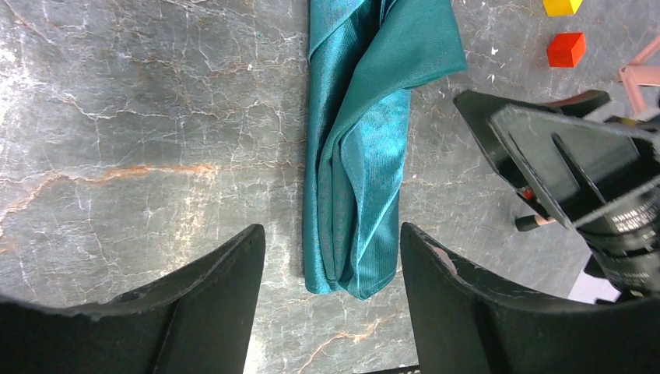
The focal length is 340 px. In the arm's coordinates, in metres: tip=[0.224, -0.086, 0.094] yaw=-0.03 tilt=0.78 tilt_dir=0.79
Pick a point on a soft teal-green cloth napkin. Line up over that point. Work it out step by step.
Soft teal-green cloth napkin: pixel (386, 47)
Going straight down, the gripper lands at: (255, 180)
Error right in the image: about 0.080 m
Error up in the image: about 0.080 m
Image right, in the arm's axes = (cos(yaw), sin(yaw)) = (cos(-0.03), sin(-0.03)) = (1.000, -0.030)
Image up, in the arm's axes = (-sin(yaw), cos(yaw)) = (0.030, 1.000)
Move = error right * image right + error up * image up = 0.080 * (1.000, -0.030) + 0.080 * (0.030, 1.000) = (0.082, 0.078) m
Target = tip + move = (0.224, -0.086) + (0.082, 0.078) = (0.306, -0.008) m
Distance to move = sqrt(0.082^2 + 0.078^2) = 0.113 m
Lined up before moving (within 0.02 m)? 0.113 >= 0.02, so no
